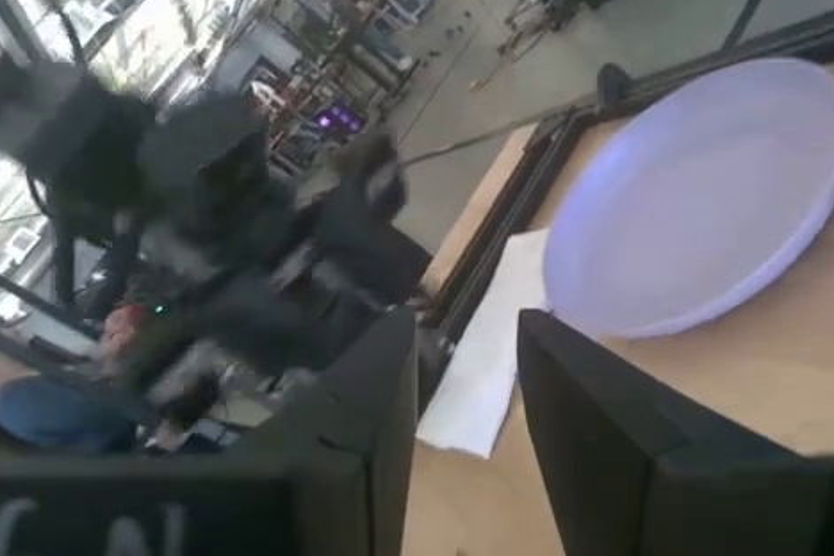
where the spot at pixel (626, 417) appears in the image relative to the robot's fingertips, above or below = below
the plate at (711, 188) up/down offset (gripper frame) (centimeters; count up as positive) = -6.9
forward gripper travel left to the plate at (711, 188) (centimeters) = 35.5
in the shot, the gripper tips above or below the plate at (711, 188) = below
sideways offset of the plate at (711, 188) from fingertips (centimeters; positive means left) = -21.7
